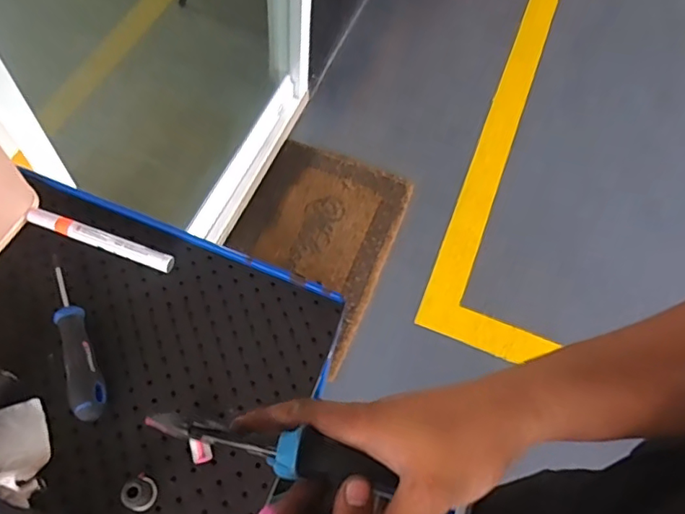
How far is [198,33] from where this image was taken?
187.2 cm

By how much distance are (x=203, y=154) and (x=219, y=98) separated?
226 mm

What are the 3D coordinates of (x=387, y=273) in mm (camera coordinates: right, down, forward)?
(128, 46, 1551)

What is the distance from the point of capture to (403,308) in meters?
1.509

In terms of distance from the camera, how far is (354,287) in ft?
4.967

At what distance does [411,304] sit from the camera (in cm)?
152.2

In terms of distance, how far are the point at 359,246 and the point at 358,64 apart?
0.645 m

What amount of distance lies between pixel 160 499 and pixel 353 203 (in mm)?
1272

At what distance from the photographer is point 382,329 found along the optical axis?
1.473 m

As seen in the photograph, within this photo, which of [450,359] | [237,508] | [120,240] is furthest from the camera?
[450,359]

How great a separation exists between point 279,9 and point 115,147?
0.604 metres

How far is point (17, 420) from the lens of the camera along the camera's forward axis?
41.7cm

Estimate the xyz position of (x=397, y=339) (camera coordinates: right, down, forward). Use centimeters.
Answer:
(14.6, 22.2, 146.5)

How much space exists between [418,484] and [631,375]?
14.3cm

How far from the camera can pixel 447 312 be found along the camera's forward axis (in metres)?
1.490

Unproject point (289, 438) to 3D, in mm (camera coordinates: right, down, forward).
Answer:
(-32, 108, 322)

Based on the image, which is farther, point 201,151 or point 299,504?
point 201,151

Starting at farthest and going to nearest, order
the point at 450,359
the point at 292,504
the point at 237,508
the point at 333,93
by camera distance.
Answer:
the point at 333,93 > the point at 450,359 > the point at 237,508 > the point at 292,504

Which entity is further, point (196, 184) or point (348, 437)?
point (196, 184)

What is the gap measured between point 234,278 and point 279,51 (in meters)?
1.322

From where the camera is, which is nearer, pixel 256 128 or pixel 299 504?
pixel 299 504

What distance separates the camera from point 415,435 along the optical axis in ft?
0.995

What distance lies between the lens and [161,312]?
475 mm
